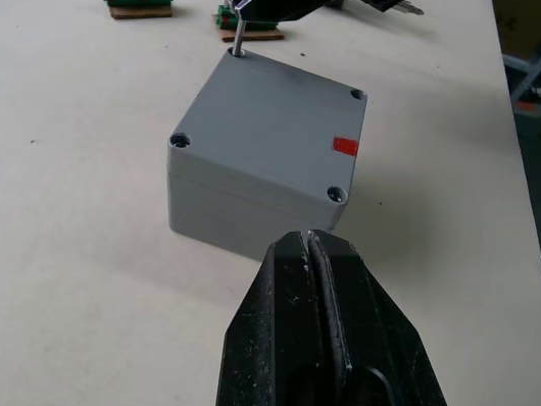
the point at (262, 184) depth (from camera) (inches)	6
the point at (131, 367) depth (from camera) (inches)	6
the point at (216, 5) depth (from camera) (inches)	13
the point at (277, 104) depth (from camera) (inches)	7
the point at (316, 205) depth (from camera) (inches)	6
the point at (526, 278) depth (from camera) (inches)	9
